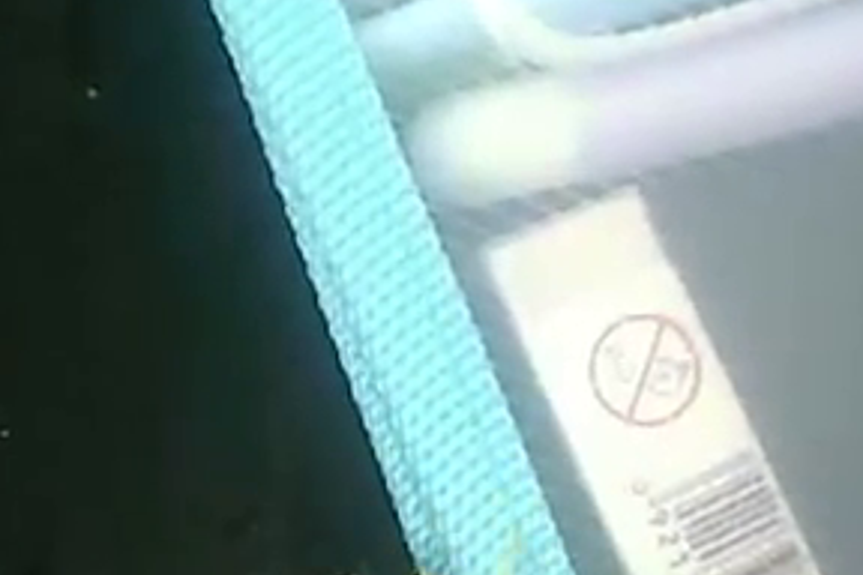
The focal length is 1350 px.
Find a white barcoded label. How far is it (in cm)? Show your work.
Location: (708, 537)
Edge pixels: (622, 555), (777, 483)
Size in pixels = sqrt((777 - 622)^2 + (555 - 483)^2) = 171 px
Real size ≈ 1.9 cm
Depth = focal length * real size / size in pixels = 1350 * 1.9 / 171 = 15.0 cm
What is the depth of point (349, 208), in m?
0.15
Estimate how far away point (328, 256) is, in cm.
14.6
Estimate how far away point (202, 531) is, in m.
0.17
